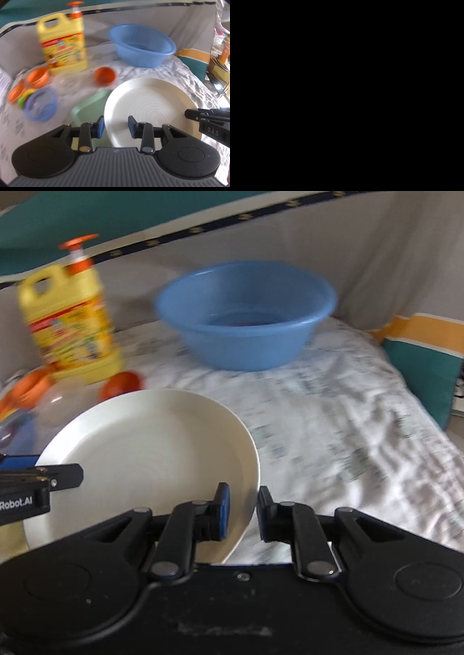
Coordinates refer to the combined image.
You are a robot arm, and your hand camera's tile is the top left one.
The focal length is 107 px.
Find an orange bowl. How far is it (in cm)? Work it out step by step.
Position in the image: (105, 76)
Endpoints: (93, 76), (116, 76)
Size in the image = 116 - 93 = 23 px
Actual size ≈ 6.8 cm
Depth = focal length × actual size / size in the image = 107 × 6.8 / 23 = 31.6 cm
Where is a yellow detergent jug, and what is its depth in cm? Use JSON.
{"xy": [63, 43], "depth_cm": 28.3}
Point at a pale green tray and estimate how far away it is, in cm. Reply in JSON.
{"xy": [92, 106], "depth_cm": 28.2}
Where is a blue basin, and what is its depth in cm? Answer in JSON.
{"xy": [142, 44], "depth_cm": 49.9}
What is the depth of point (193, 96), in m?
0.300
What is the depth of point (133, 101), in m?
0.189
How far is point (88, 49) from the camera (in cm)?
43.7
